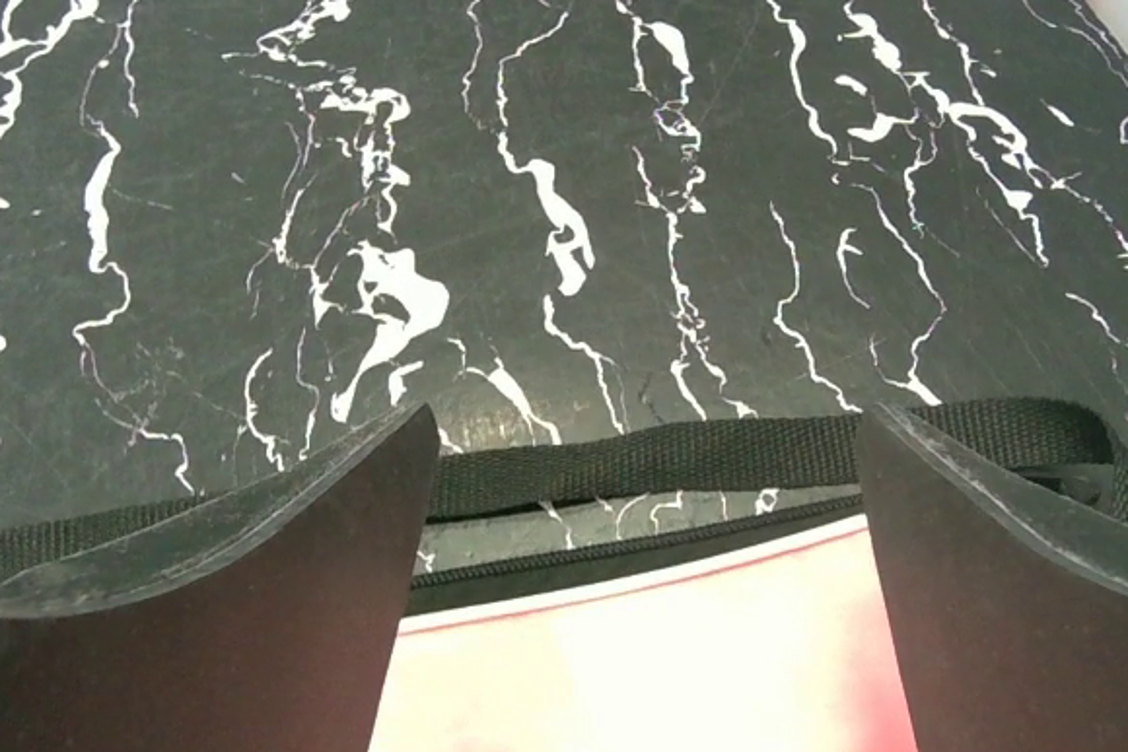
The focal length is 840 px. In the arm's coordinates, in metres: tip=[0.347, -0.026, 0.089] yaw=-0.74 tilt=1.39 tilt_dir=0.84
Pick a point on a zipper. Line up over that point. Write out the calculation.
Zipper: pixel (539, 560)
Spot straight below the gripper: (655, 526)
Offset right in the picture ~ -0.029 m
Offset up in the picture ~ -0.006 m
Picture right, in the arm's axes = (cos(yaw), sin(yaw)) = (cos(-0.74), sin(-0.74)) = (0.738, -0.674)
Picture up, in the arm's axes = (-sin(yaw), cos(yaw)) = (0.674, 0.738)
Move = offset right * picture right + offset up * picture up = -0.029 * (0.738, -0.674) + (-0.006) * (0.674, 0.738) = (-0.025, 0.015) m
New position = tip + move = (0.347, -0.026) + (-0.025, 0.015) = (0.322, -0.011) m
Distance to move = sqrt((-0.025)**2 + 0.015**2) = 0.029 m
Lined up already (within 0.02 m)? 0.029 >= 0.02, so no
